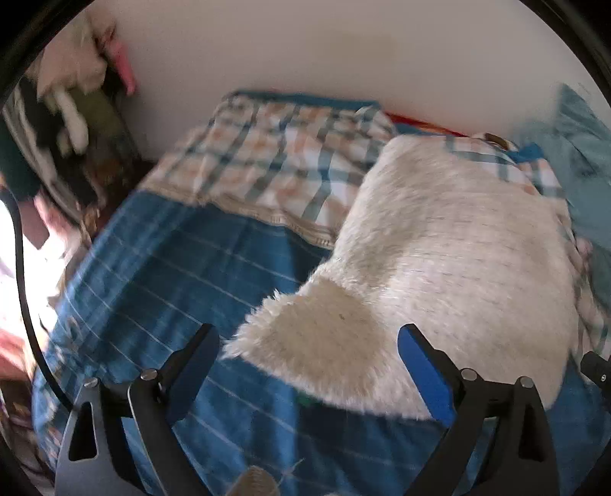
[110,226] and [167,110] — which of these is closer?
[110,226]

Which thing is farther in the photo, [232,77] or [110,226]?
[232,77]

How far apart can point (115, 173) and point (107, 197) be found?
0.567 ft

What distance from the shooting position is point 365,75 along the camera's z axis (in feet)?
1.73

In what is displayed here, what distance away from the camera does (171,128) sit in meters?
0.93

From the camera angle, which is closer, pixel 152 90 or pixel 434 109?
pixel 434 109

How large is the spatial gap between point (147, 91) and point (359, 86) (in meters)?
0.98

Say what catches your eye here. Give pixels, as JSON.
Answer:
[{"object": "plaid cloth", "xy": [283, 164]}, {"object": "fluffy white sweater", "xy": [451, 260]}, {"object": "white wall", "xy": [344, 50]}, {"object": "black cable", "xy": [19, 267]}, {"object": "blue striped bed cover", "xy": [183, 275]}]

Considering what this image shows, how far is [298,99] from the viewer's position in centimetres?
57.0

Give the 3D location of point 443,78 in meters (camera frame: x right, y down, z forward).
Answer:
(0.375, -0.486, 0.434)

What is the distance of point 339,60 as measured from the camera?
0.51m

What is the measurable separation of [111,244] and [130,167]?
1426 mm

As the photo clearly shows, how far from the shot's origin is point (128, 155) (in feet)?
3.78

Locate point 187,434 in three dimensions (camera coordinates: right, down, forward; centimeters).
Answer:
(-10.3, 15.5, 14.3)

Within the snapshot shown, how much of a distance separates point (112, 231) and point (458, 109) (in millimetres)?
859

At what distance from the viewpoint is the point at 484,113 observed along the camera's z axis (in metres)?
0.45

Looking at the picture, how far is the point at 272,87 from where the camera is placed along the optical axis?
65.4 cm

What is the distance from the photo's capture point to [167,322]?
0.682 ft
